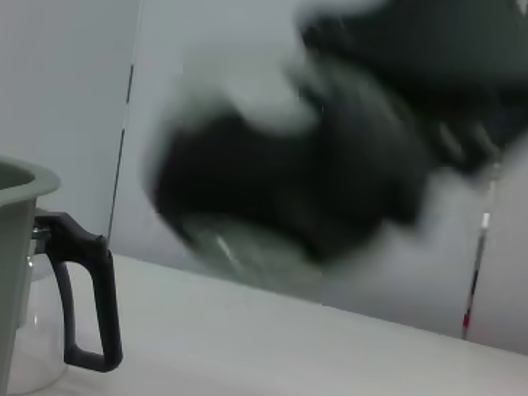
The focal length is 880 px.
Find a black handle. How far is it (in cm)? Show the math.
Position in the image: (68, 244)
Opposite edges: (68, 215), (101, 372)
Span in the image = sqrt((101 - 68)^2 + (372 - 215)^2) = 160 px
True span ≈ 11.1 cm
Depth = focal length * true span / span in the image = 880 * 11.1 / 160 = 61.0 cm
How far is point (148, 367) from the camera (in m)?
0.673
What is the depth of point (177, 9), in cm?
95.9
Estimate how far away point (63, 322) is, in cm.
61.7
